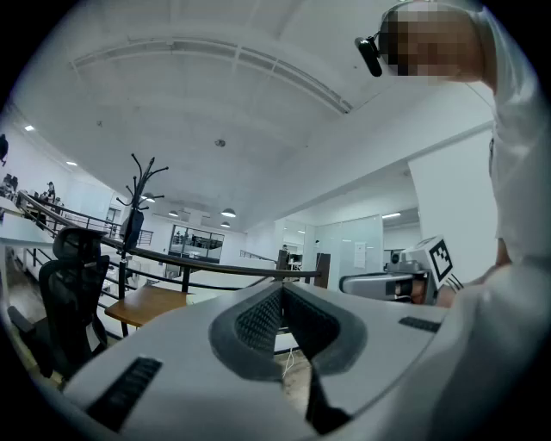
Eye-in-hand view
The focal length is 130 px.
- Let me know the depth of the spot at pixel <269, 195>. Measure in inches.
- Approx. 168.8 in.
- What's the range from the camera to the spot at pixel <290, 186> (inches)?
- Approx. 119.4 in.
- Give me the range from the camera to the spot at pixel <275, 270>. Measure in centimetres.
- Approx. 143.4 cm.
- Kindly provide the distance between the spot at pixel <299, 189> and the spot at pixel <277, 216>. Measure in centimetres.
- Approx. 126.2 cm.
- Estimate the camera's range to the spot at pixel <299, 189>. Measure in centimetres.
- Approx. 263.1 cm.
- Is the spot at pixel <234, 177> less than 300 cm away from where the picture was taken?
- No.
